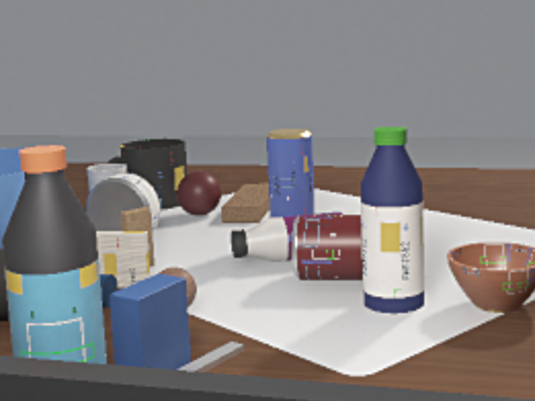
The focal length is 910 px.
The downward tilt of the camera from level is 13°.
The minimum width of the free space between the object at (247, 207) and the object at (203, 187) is 1.1 centimetres.
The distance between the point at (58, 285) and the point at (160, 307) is 11.4 centimetres.
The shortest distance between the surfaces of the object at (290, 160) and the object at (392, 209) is 18.4 centimetres.
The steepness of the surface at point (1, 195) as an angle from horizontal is 88°.
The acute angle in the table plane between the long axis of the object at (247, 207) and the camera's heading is 11°.
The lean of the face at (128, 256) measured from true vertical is 0°.
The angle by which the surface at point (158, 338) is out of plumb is 0°.
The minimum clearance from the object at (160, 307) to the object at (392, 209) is 19.0 centimetres.
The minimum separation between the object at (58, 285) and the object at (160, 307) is 2.7 centimetres.
